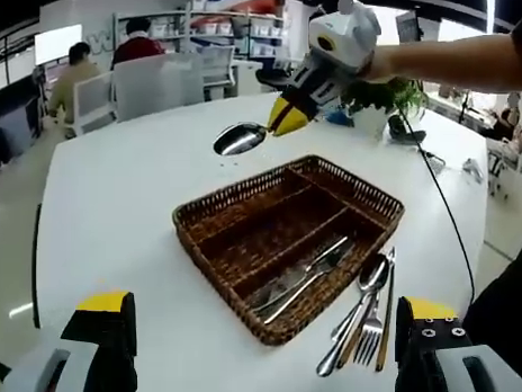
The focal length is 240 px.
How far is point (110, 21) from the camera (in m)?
3.189
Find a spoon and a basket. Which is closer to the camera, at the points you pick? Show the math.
Spoon: at (239, 139), depth ≈ 27.4 cm
Basket: at (232, 268), depth ≈ 32.6 cm
Comparison: 27.4 < 32.6
Closer: spoon
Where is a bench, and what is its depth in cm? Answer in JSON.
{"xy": [120, 217], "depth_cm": 39.1}
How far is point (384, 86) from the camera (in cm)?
68.8
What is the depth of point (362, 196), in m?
0.474
